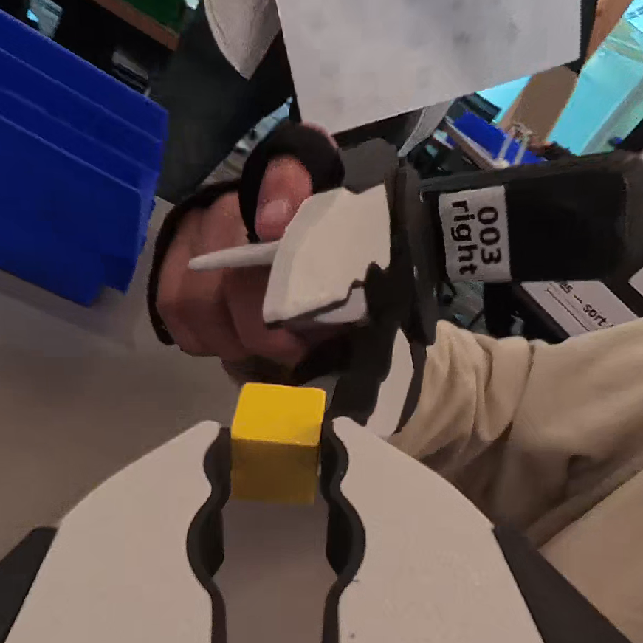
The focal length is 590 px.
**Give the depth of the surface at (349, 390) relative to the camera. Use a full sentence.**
The estimated depth of the surface at (349, 390) from the camera is 20.5 centimeters.

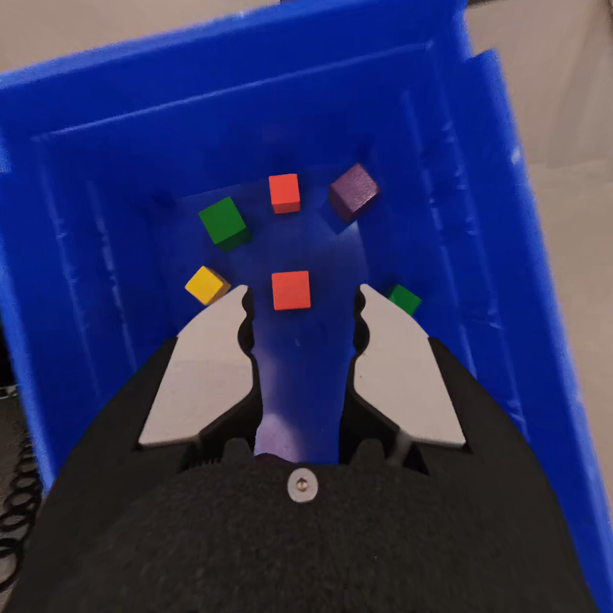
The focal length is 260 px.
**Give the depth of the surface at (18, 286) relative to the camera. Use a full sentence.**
The estimated depth of the surface at (18, 286) from the camera is 10.6 centimeters.

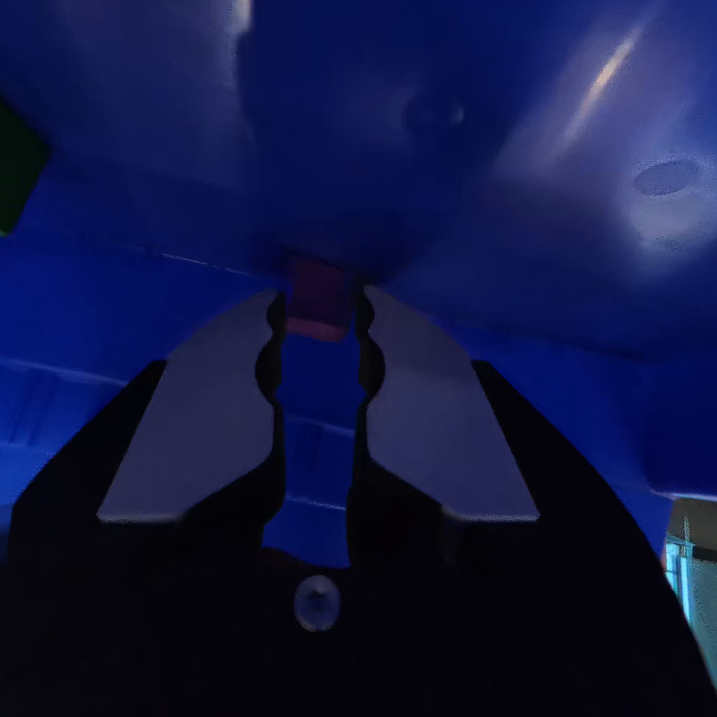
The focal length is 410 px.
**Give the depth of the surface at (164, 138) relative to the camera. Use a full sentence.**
The estimated depth of the surface at (164, 138) from the camera is 8.1 centimeters.

